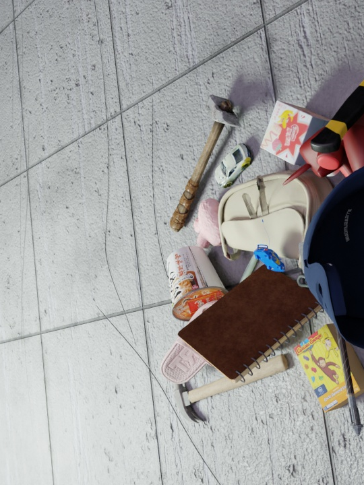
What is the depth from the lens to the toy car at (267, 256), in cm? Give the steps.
Edge pixels: (257, 245), (283, 272)
Real span across the view: about 6.9 cm
Apparent span = sqrt((283 - 257)^2 + (272 - 245)^2) = 37 px
Focal length: about 620 px
Distance = focal length * real span / apparent span = 620 * 6.9 / 37 = 115.6 cm
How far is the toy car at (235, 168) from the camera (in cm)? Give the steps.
Edge pixels: (249, 148), (217, 183)
Real span across the view: about 9.8 cm
Apparent span = sqrt((249 - 217)^2 + (183 - 148)^2) = 47 px
Distance = focal length * real span / apparent span = 620 * 9.8 / 47 = 129.3 cm
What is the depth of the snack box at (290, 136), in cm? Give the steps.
Edge pixels: (303, 108), (281, 159)
Real span across the view: about 10.2 cm
Apparent span = sqrt((303 - 281)^2 + (159 - 108)^2) = 56 px
Distance = focal length * real span / apparent span = 620 * 10.2 / 56 = 112.9 cm
